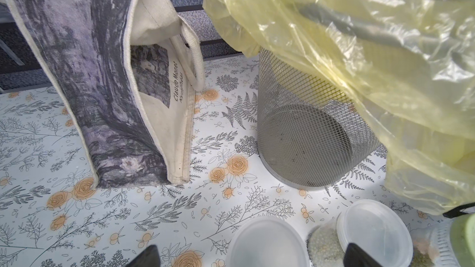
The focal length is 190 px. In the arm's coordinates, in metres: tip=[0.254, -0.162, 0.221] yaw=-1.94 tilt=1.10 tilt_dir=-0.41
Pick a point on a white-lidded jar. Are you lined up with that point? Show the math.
White-lidded jar: at (268, 263)
Spot straight below the gripper: (246, 260)
Offset right in the picture ≈ 0.014 m
Offset up in the picture ≈ -0.001 m
Picture right, in the arm's axes = (cos(yaw), sin(yaw)) = (cos(-1.94), sin(-1.94)) = (-0.361, -0.933)
Picture up, in the arm's axes = (-sin(yaw), cos(yaw)) = (0.933, -0.361)
Move = offset right × picture right + offset up × picture up = 0.014 × (-0.361, -0.933) + (-0.001) × (0.933, -0.361) = (-0.006, -0.013) m
Target = tip + move = (0.254, -0.162) + (-0.006, -0.013) = (0.248, -0.175) m
Length of the move = √((-0.006)² + (-0.013)²) = 0.014 m
Lined up (within 0.02 m)? 0.014 < 0.02, so yes
